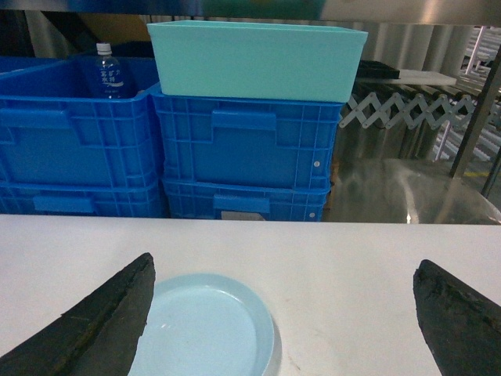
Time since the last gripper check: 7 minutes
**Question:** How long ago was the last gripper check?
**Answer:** The last gripper check was 7 minutes ago.

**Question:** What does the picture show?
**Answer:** A pale round plate sits on a white table between two dark gripper fingers, with blue plastic crates behind.

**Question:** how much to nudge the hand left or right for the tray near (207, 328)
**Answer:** I'd say 68mm left.

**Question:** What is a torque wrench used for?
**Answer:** Tightening bolts to a set torque

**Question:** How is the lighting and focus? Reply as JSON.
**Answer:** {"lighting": "bright", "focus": "mostly sharp"}

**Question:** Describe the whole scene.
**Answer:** A white tabletop holds a pale round plate, with dark gripper fingers reaching in from both sides. Behind the table are large blue plastic crates, one with a teal container on top, and a bottle with a white cap stands at the left. A concrete-looking floor and some metal framework are visible on the right.

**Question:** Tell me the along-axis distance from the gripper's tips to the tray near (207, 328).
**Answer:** Something like 163mm.

